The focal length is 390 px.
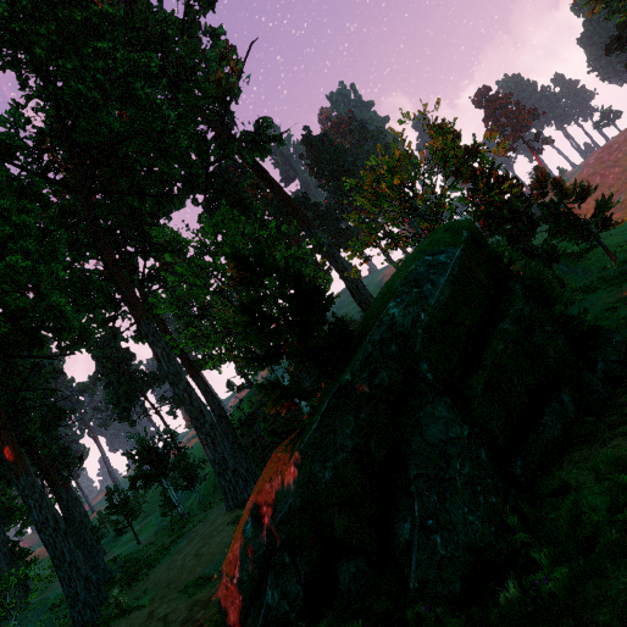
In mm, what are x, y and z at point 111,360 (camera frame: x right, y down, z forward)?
(-26119, 6058, 53404)

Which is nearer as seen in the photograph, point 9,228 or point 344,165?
point 9,228

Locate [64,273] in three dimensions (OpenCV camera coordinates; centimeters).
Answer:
(-1147, -187, 1909)

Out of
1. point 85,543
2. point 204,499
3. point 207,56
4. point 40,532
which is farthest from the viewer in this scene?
point 204,499

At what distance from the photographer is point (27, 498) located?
1580 cm

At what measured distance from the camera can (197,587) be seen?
38.2ft

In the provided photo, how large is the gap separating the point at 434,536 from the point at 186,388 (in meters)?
17.2

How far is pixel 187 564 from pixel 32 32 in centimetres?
2966

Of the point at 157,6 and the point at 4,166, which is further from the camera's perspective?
the point at 157,6

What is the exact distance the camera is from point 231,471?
19243 millimetres

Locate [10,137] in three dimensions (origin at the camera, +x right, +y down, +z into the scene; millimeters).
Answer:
(-18964, -11154, 26123)

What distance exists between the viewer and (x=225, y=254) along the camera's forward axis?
8781mm

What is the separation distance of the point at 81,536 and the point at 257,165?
91.8ft

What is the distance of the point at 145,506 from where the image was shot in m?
58.1

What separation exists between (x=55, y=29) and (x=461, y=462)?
32.7 m

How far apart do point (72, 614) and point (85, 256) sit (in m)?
19.7

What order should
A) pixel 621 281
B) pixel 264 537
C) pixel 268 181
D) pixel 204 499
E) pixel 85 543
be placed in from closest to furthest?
pixel 264 537 → pixel 621 281 → pixel 85 543 → pixel 268 181 → pixel 204 499

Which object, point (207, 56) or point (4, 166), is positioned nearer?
point (4, 166)

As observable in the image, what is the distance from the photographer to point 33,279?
18129mm

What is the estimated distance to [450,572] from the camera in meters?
4.79

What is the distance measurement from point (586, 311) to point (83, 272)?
88.9ft

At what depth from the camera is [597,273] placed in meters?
16.3

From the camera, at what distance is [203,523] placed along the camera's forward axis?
19445 mm
